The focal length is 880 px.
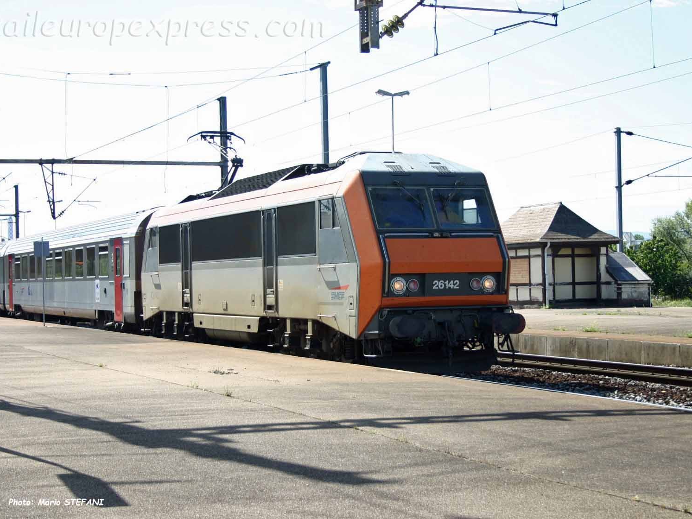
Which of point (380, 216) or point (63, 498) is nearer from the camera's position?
point (63, 498)

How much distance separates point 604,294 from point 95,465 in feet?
118

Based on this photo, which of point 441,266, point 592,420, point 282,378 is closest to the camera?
point 592,420

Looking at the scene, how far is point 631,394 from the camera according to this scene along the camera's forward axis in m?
12.1

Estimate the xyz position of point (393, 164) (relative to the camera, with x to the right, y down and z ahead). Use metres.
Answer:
(0.76, -1.51, 13.97)

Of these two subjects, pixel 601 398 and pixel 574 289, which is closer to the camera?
pixel 601 398

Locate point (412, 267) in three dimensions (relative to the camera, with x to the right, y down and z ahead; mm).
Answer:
(988, 113, 13020)

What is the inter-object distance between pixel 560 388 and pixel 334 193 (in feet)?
14.7

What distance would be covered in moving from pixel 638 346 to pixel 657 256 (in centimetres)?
3645

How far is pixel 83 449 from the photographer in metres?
6.88

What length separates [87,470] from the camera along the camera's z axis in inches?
244

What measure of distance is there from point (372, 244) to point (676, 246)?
7115cm

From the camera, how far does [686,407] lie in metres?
11.0

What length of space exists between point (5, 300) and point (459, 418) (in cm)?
3213

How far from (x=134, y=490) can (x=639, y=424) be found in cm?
465

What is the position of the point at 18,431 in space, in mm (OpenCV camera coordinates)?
(-2826, 1483, 7643)

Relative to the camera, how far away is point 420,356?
13.5 meters

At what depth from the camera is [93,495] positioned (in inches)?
219

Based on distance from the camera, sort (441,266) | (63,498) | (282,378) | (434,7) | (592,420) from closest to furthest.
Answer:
(63,498)
(592,420)
(282,378)
(441,266)
(434,7)

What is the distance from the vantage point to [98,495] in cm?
556

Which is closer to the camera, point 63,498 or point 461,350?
point 63,498

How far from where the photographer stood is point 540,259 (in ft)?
127

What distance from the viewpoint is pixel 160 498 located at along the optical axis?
5504 millimetres
